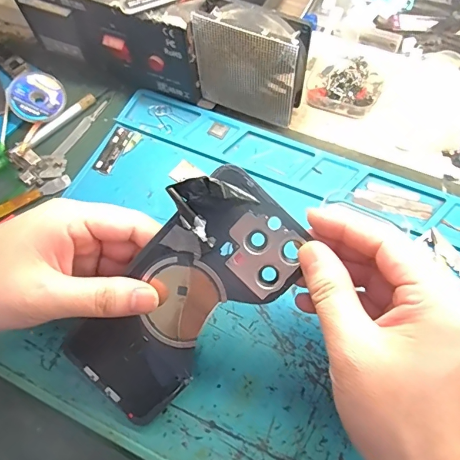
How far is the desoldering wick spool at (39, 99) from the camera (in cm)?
36.6
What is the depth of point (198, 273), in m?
0.233
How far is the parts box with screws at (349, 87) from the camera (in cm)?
36.3
